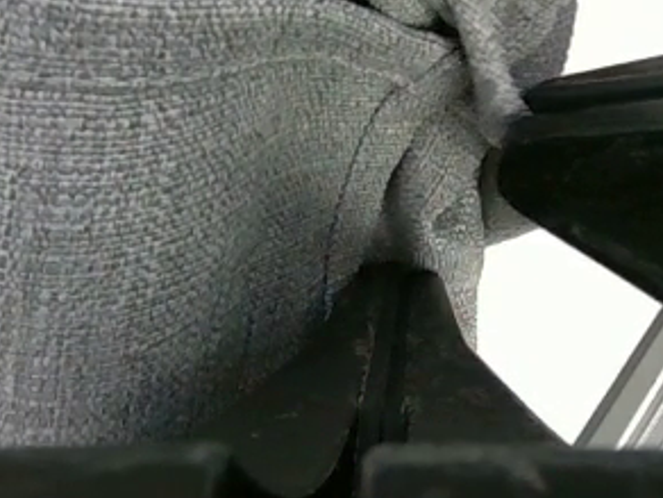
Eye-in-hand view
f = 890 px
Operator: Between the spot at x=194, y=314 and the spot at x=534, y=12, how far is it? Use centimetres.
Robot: 5.5
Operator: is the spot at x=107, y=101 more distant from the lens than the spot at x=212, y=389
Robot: no
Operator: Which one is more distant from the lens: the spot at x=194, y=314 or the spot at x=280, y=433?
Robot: spot at x=194, y=314
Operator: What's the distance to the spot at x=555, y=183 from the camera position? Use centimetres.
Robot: 10.4
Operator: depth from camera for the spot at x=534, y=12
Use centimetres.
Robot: 10.8
